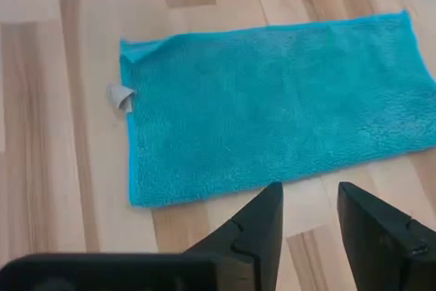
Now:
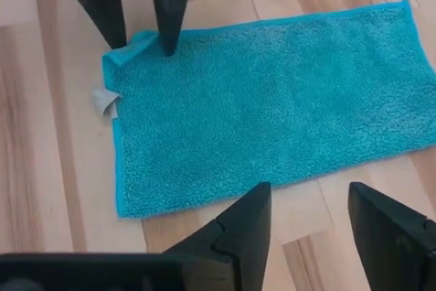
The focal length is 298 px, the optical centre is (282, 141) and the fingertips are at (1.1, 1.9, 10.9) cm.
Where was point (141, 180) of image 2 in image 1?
[153, 170]
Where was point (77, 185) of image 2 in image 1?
[91, 173]
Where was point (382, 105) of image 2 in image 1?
[383, 108]
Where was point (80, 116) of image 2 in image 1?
[96, 109]
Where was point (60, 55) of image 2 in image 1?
[80, 52]
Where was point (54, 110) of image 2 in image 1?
[71, 102]
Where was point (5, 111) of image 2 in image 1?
[25, 102]
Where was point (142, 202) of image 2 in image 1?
[154, 192]
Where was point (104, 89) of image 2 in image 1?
[120, 85]
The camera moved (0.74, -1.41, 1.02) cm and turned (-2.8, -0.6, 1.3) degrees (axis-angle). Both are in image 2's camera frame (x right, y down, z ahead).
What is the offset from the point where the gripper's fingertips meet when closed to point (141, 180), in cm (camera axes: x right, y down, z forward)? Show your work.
Same point in image 1: (153, 170)
Lens distortion: small
Without the rotation = (153, 170) rotated by (2.8, 0.6, -1.3) degrees = (158, 158)
Disparity in y = 158 − 180 = -22 px
Pixels from centre = 158 − 141 = 17 px
Depth = (focal length × move down − pixels from centre × move ahead) / disparity = (298 × (-1.41) − 17 × 1.02) / (-22) = (-420.18 − 17.34) / (-22) = -437.52 / (-22) = 19.9 cm
Right of the camera = (x − centre x) × depth / focal length = (141 − 282) × 19.9 / 298 = -9.4 cm
Down from the camera = (y − centre y) × depth / focal length = (180 − 141) × 19.9 / 298 = 2.6 cm
Offset = (right, down, depth) − fingertips = (-9.4, 2.6, 19.9) − (1.1, 1.9, 10.9) = (-10.5, 0.7, 9.0) cm
Would closing now pinch that exact spot? no
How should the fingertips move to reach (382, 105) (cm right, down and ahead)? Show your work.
Same point in image 1: (383, 108)
Lens distortion: small
Without the rotation = (383, 108) rotated by (2.8, 0.6, -1.3) degrees = (386, 91)
Disparity in y = 91 − 105 = -14 px
Pixels from centre = 91 − 141 = -50 px
Depth = (focal length × move down − pixels from centre × move ahead) / disparity = (298 × (-1.41) − (-50) × 1.02) / (-14) = (-420.18 − (-51)) / (-14) = -369.18 / (-14) = 26.4 cm
Right of the camera = (x − centre x) × depth / focal length = (382 − 282) × 26.4 / 298 = 8.9 cm
Down from the camera = (y − centre y) × depth / focal length = (105 − 141) × 26.4 / 298 = -3.2 cm
Offset = (right, down, depth) − fingertips = (8.9, -3.2, 26.4) − (1.1, 1.9, 10.9) = (7.8, -5.1, 15.5) cm
Would closing now pinch that exact spot? no
